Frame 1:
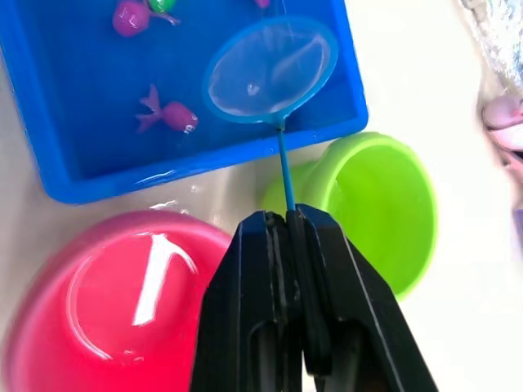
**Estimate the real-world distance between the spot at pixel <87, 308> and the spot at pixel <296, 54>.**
Approximately 0.190 metres.

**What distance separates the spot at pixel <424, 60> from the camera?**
Its depth is about 0.381 metres.

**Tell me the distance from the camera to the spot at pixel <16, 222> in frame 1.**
Its depth is about 0.180 metres.

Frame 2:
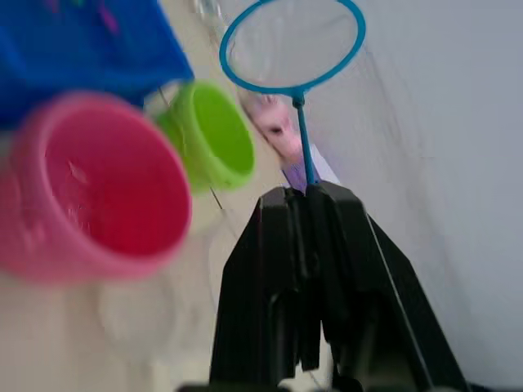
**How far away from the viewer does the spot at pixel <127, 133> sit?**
About 0.212 metres from the camera.

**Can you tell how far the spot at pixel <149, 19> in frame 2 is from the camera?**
It's 0.312 metres away.

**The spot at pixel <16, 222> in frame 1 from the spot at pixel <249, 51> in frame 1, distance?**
0.164 metres or so.

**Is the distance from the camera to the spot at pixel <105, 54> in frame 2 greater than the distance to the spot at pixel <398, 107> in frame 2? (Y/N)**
N

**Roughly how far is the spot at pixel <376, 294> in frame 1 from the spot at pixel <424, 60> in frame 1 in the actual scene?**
approx 0.407 metres

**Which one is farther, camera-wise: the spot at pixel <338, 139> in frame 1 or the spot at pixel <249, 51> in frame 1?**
The spot at pixel <338, 139> in frame 1 is further.

